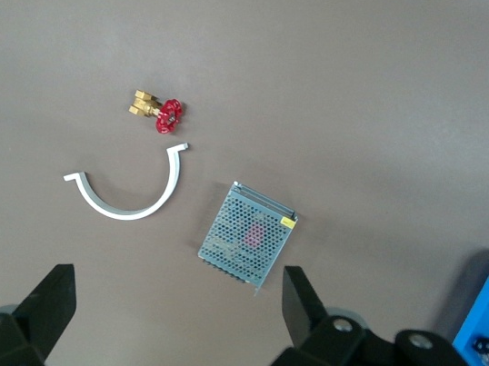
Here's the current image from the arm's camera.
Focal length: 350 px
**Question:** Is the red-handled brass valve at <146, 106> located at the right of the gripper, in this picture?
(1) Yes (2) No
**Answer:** (2) No

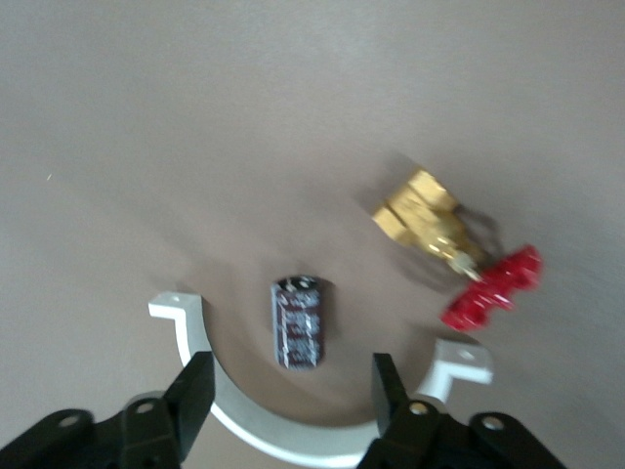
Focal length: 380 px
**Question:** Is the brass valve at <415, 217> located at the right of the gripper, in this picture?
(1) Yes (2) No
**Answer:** (1) Yes

